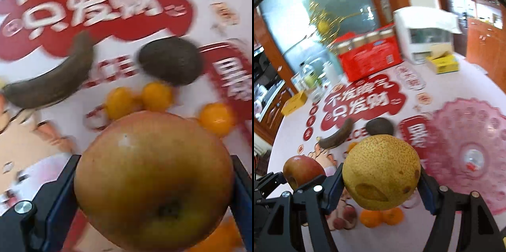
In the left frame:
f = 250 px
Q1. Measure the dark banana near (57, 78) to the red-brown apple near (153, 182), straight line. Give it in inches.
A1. 8.0 in

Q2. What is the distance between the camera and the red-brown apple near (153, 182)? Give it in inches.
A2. 2.9 in

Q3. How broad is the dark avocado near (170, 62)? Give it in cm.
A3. 7.4 cm

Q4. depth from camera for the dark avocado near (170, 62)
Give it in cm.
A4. 26.7 cm

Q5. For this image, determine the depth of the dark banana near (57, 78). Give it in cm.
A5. 24.5 cm

